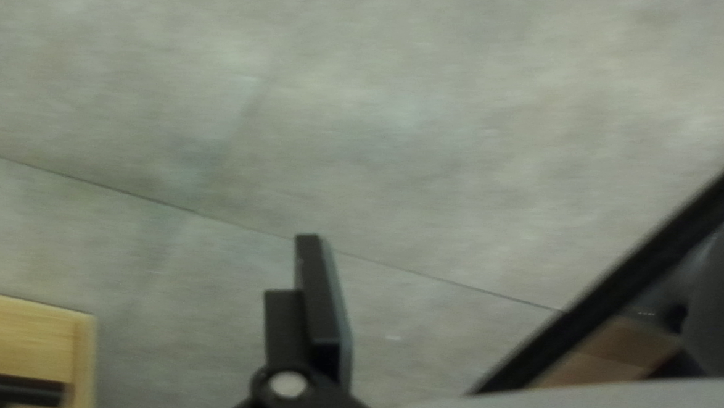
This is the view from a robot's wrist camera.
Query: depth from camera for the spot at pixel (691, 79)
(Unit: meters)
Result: 0.383
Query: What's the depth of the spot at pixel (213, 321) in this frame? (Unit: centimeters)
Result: 41.0
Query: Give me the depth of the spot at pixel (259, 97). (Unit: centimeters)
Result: 31.6
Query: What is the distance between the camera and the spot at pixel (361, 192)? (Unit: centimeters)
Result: 37.3
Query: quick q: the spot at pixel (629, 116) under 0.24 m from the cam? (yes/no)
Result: No.
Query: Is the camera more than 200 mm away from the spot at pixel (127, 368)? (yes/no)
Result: Yes.
